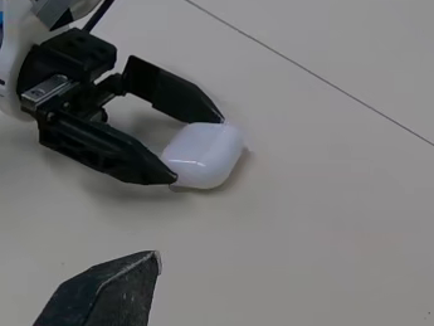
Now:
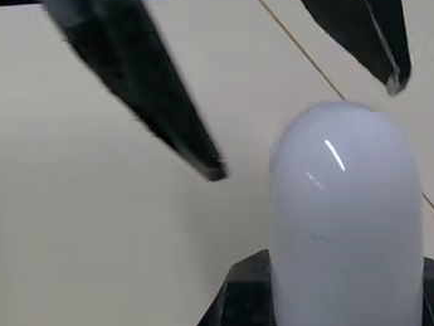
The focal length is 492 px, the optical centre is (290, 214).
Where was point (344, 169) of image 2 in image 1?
moved
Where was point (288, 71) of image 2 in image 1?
[175, 12]
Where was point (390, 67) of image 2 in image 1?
moved
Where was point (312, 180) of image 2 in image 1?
moved
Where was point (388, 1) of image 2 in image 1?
moved
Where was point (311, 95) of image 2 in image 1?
[196, 23]
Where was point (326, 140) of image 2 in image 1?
moved
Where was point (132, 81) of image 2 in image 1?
on the gripper
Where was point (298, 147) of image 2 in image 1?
moved
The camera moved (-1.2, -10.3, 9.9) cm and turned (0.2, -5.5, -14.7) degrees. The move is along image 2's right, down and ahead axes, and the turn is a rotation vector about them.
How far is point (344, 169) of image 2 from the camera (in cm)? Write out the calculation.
Same point in image 1: it moved, so can't triangulate
Estimated depth ≈ 6.3 cm
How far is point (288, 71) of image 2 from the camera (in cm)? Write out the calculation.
Same point in image 1: (175, 12)
Lens distortion: small
Without the rotation = (175, 12) rotated by (-0.2, 5.5, 14.7) degrees = (277, 0)
Parallax in y = 0 − 71 = -71 px
Pixels from centre = 0 − 214 = -214 px
Depth = (focal length × move down − pixels from centre × move ahead) / parallax = (492 × (-10.3) − (-214) × 9.9) / (-71) = (-5067.6 − (-2118.6)) / (-71) = -2949 / (-71) = 41.5 cm
